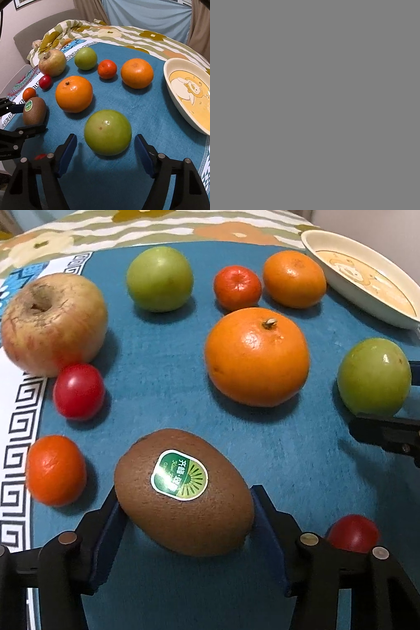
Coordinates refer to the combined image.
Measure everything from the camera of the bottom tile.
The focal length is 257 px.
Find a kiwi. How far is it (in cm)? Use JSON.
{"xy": [185, 492], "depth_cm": 9.2}
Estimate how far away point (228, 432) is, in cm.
14.6
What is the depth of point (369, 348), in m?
0.119
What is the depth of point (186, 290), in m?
0.172
